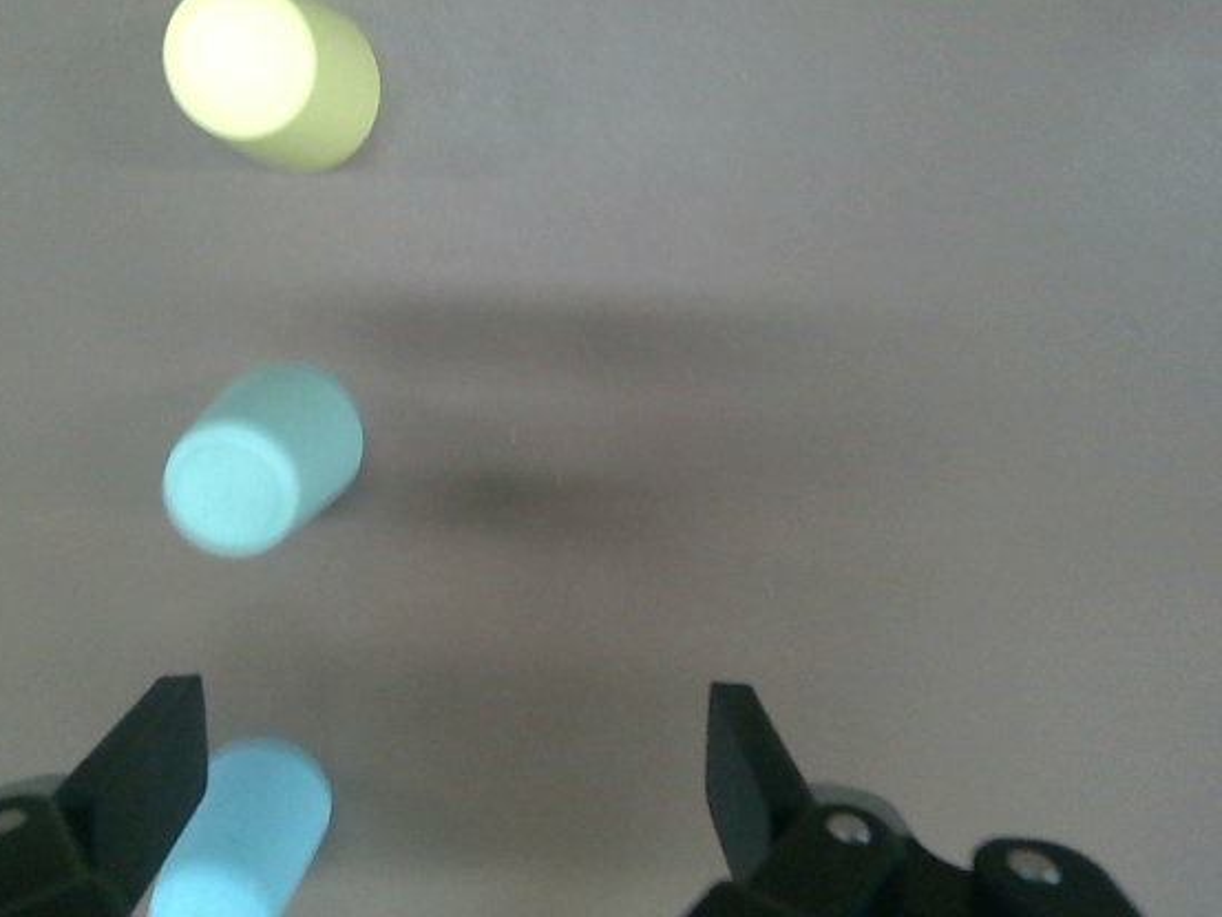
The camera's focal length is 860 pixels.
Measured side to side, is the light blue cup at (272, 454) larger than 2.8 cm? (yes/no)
yes
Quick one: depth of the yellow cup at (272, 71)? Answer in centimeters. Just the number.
30.8
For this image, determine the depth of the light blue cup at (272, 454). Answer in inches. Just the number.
13.2
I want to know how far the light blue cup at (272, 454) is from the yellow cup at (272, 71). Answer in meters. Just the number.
0.143
